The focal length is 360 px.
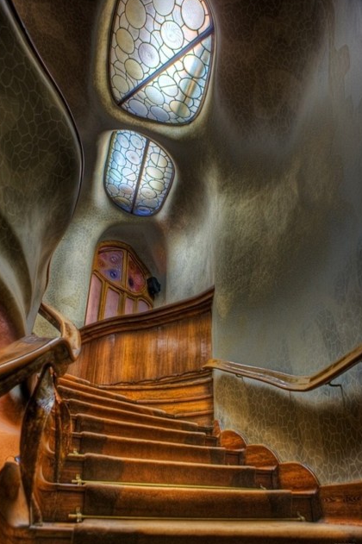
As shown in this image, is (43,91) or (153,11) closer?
(43,91)

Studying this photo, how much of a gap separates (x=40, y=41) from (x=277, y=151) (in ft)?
12.3

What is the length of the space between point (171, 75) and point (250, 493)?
19.5ft

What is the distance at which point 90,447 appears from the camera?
80.1 inches

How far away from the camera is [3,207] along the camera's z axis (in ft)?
8.31

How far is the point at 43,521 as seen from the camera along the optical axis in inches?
52.8

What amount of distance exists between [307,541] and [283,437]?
46.4 inches

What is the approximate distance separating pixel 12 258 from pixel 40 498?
5.70 feet

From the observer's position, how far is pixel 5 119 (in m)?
2.53

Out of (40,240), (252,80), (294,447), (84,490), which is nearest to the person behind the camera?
(84,490)

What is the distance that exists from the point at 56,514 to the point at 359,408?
1.53m

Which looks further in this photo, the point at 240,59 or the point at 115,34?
the point at 115,34

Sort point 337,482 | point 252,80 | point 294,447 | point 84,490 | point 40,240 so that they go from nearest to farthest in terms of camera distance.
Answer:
point 84,490 < point 337,482 < point 294,447 < point 40,240 < point 252,80

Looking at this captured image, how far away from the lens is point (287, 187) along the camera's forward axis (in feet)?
10.5

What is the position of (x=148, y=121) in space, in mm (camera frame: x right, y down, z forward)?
(-551, -2563, 6177)

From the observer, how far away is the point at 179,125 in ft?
20.3

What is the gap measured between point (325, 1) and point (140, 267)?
6.47 meters

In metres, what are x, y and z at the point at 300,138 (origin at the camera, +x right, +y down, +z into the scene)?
(1.01, -1.13, 3.10)

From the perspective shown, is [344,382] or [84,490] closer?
[84,490]

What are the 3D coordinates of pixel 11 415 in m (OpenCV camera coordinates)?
(-1.05, 0.89, 2.22)

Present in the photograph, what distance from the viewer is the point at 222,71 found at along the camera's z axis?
4651mm

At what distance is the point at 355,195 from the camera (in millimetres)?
2221

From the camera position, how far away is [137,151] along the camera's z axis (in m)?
7.12
